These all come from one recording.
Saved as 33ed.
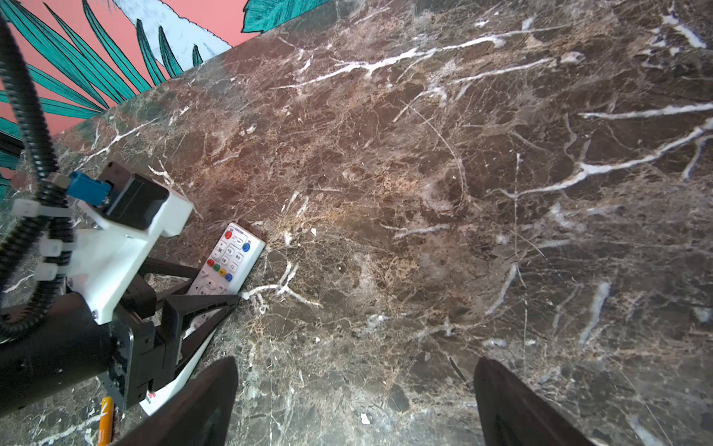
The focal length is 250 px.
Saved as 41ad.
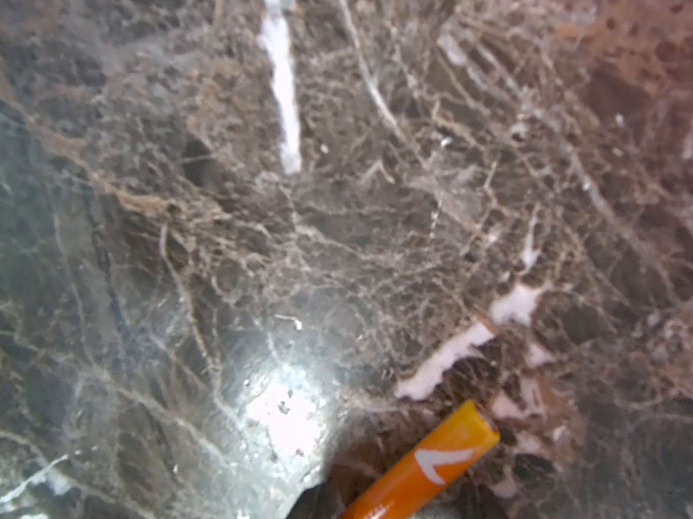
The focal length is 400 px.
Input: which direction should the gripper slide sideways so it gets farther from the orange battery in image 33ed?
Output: Right.
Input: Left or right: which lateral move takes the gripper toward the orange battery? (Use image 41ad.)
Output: Right.
